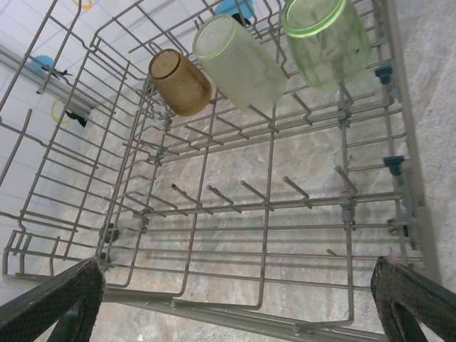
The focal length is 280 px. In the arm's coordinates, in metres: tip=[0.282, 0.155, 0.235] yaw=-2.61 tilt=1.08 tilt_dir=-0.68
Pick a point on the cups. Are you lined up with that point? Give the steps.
Cups: pixel (179, 82)
Going straight down, the gripper lands at: (369, 307)
Offset right in the picture: about -0.154 m
Offset up in the picture: about 0.274 m
Picture right, in the arm's axes = (cos(yaw), sin(yaw)) = (cos(-2.61), sin(-2.61)) = (-0.862, -0.507)
Picture up, in the arm's axes = (-sin(yaw), cos(yaw)) = (0.507, -0.862)
Move = offset right * picture right + offset up * picture up = -0.154 * (-0.862, -0.507) + 0.274 * (0.507, -0.862) = (0.272, -0.158) m
New position = tip + move = (0.282, 0.155) + (0.272, -0.158) = (0.554, -0.003) m
Distance to move = sqrt(0.272^2 + (-0.158)^2) = 0.315 m
Lined up (within 0.02 m)? 0.315 >= 0.02, so no
